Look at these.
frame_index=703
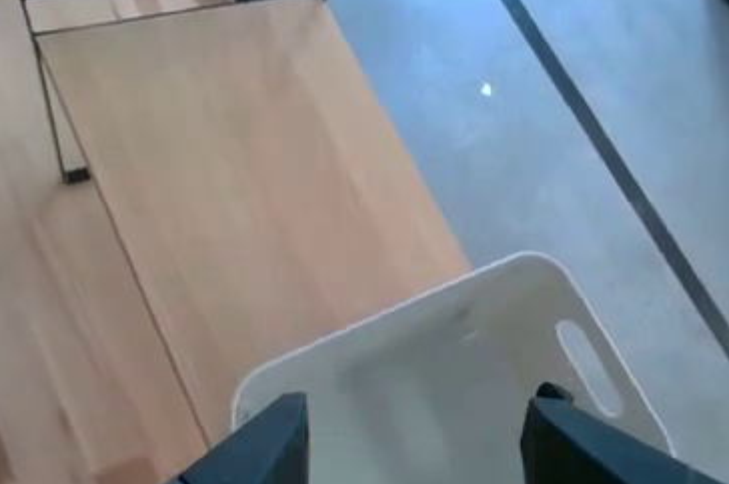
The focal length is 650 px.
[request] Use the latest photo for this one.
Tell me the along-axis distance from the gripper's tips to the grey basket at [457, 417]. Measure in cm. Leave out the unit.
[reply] 22.2
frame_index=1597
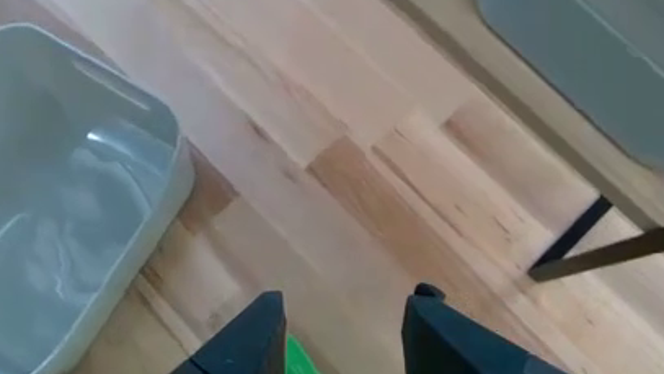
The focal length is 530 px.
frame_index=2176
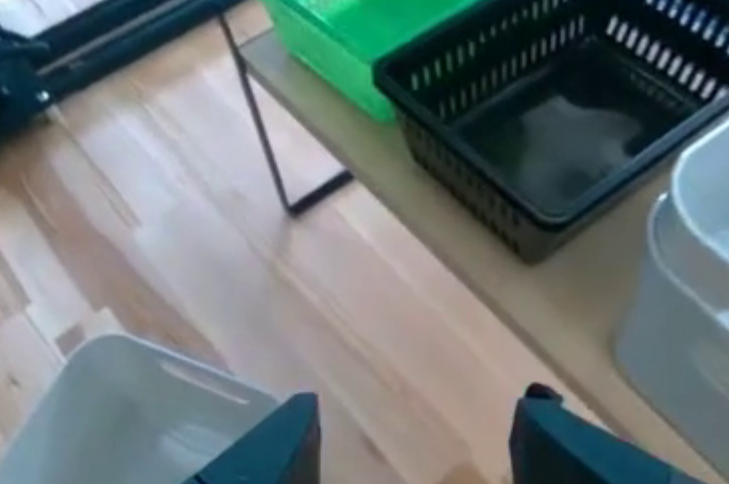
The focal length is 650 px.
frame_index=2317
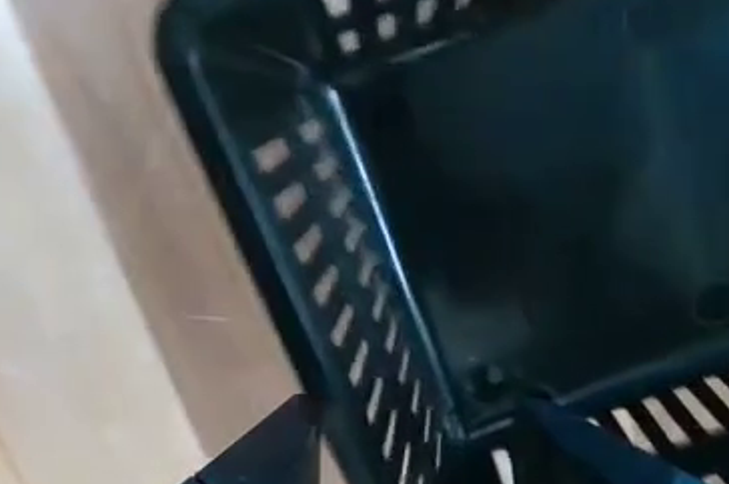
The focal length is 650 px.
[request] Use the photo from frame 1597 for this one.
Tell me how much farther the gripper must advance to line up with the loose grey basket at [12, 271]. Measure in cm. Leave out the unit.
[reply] 23.1
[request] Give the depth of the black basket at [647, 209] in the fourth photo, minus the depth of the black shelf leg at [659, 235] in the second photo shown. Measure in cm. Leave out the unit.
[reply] -7.6
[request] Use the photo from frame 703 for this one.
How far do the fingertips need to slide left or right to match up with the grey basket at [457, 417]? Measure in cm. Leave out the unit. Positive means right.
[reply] +4.4
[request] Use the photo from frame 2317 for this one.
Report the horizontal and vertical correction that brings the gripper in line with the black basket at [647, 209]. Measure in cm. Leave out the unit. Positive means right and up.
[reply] +5.2, +2.6
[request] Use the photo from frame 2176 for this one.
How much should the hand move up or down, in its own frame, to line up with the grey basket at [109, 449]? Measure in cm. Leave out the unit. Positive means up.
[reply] -17.4
